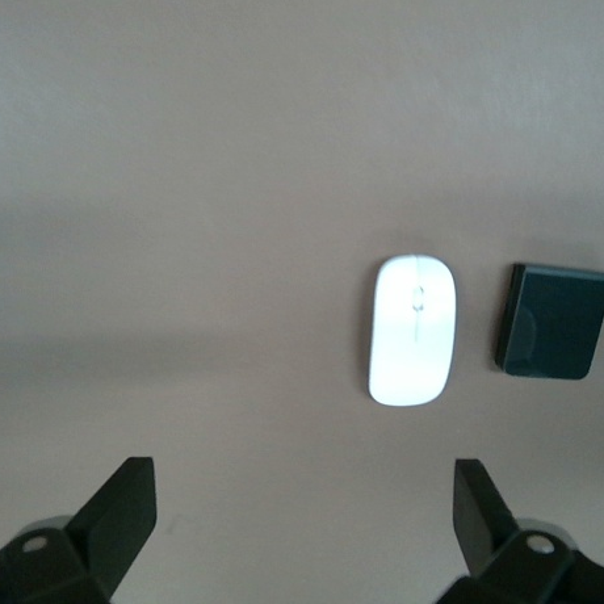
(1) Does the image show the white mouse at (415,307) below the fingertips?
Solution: nope
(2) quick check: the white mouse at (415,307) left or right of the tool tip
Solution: right
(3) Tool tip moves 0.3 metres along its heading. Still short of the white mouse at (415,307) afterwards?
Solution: nope
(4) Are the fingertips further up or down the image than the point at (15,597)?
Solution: up
